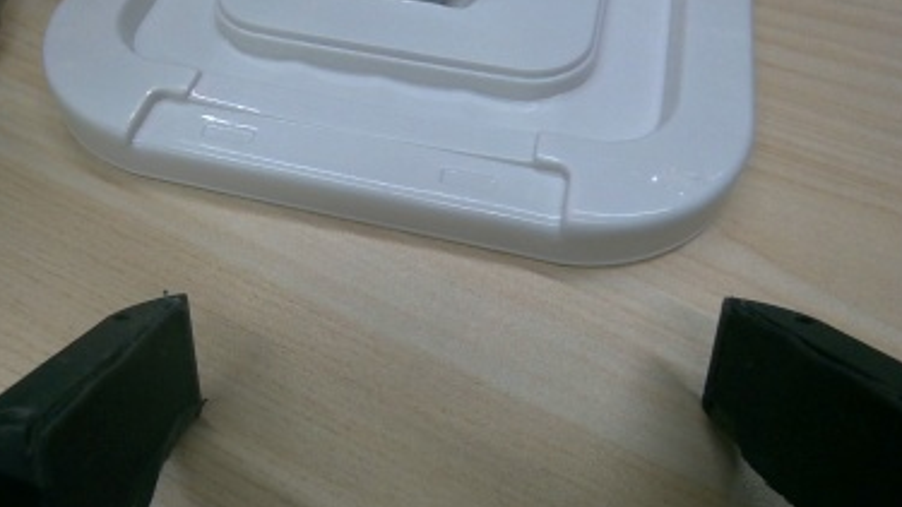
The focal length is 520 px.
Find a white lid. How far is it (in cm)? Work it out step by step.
Position in the image: (400, 135)
Endpoints: (73, 128), (751, 128)
Size in pixels = 751 − 73 = 678 px
Physical size ≈ 15.0 cm
Depth = focal length × physical size / size in pixels = 520 × 15.0 / 678 = 11.5 cm
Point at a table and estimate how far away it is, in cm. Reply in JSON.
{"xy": [376, 352], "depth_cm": 10.2}
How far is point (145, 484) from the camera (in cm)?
7.0
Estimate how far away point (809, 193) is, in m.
0.119
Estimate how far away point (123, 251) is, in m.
0.113
